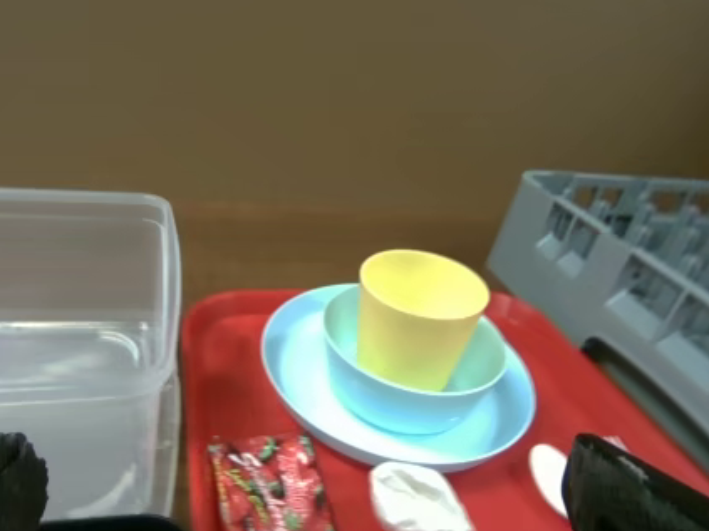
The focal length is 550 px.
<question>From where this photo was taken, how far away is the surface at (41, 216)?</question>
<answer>13.0 inches</answer>
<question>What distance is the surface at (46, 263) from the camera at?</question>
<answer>13.7 inches</answer>
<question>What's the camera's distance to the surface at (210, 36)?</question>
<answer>20.8 inches</answer>
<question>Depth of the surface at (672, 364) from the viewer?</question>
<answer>15.0 inches</answer>
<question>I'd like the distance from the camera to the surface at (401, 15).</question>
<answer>22.5 inches</answer>
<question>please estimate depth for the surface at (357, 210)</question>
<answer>26.0 inches</answer>
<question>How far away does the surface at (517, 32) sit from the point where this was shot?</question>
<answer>24.2 inches</answer>
